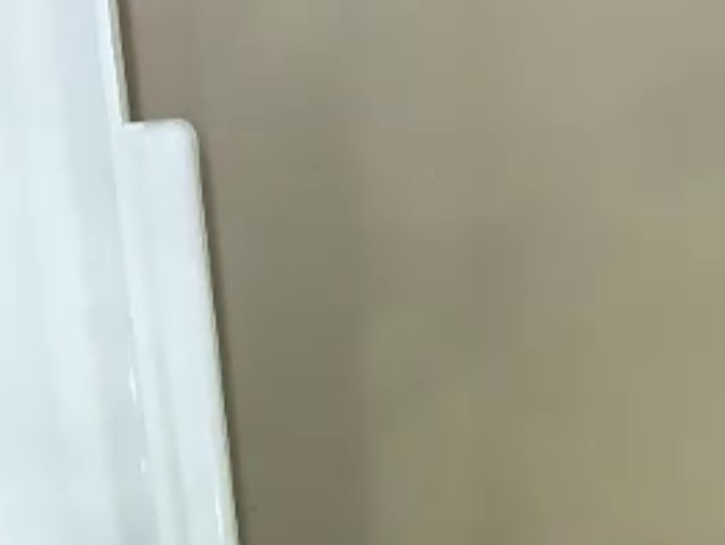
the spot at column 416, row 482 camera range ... 0.263 m
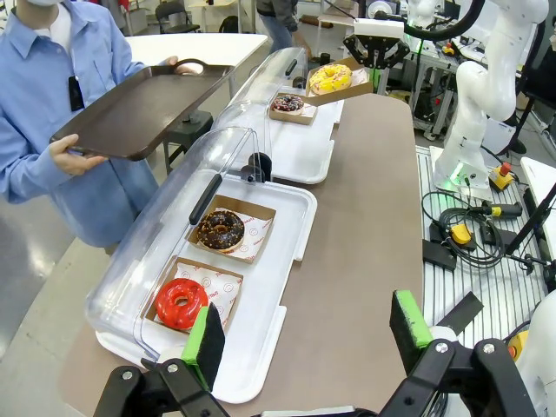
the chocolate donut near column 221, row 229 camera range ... 0.605 m
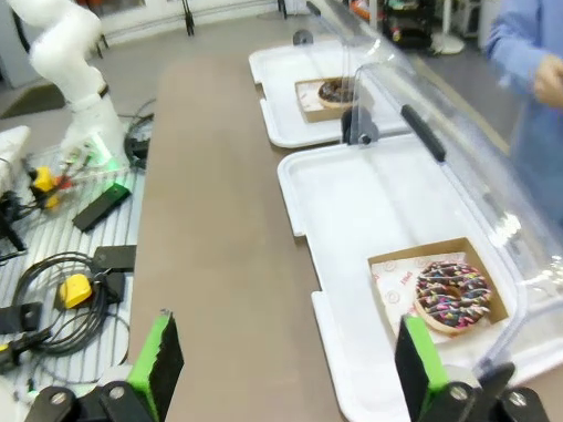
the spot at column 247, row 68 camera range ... 1.009 m
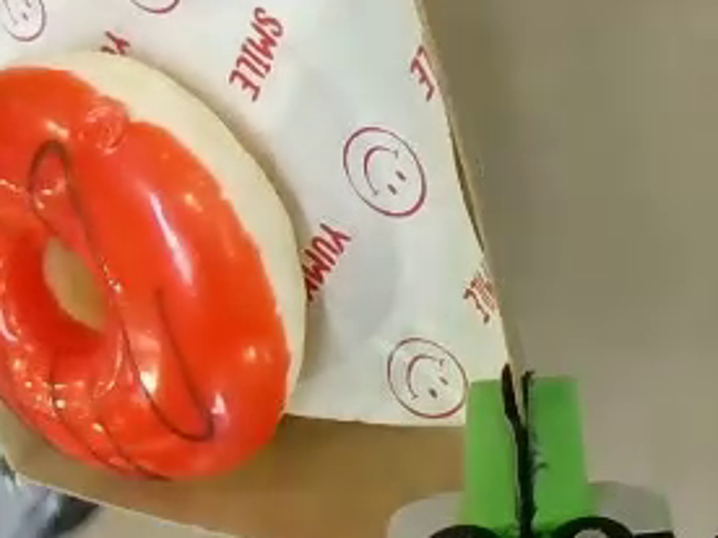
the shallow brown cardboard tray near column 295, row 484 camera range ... 0.206 m
